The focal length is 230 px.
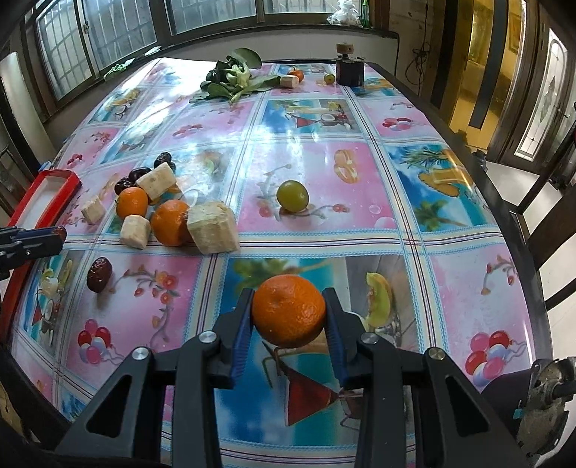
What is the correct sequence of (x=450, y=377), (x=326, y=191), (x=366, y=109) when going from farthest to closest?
(x=366, y=109) → (x=326, y=191) → (x=450, y=377)

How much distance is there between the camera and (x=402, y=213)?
17.4 cm

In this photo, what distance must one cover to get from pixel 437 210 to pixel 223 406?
0.221 metres

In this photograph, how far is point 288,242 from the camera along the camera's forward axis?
0.166 meters

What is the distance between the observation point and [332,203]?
0.186m

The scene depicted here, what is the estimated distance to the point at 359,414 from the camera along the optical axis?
0.093 metres

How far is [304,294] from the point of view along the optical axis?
0.096 m

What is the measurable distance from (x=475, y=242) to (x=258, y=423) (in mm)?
207

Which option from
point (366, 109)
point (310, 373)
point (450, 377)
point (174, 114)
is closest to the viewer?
point (450, 377)

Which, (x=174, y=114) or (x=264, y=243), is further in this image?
(x=174, y=114)

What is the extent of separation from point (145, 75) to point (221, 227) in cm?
59.8

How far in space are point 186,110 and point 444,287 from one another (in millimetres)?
450

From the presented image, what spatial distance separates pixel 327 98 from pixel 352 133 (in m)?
0.130

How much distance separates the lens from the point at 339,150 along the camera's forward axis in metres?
0.230

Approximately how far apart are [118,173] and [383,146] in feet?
1.142

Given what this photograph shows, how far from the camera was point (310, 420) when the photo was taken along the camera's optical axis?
94 mm

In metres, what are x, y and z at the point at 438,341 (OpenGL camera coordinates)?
(0.096, -0.068, -0.110)

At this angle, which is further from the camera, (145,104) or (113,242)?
(145,104)

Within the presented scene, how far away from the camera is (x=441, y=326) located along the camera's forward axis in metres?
0.116

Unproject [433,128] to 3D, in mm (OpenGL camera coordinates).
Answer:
(203, 148, -248)

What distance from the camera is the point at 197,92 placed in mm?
411

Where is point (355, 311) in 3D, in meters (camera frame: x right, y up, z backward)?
(0.042, -0.047, -0.131)

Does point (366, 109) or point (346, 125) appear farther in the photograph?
point (366, 109)
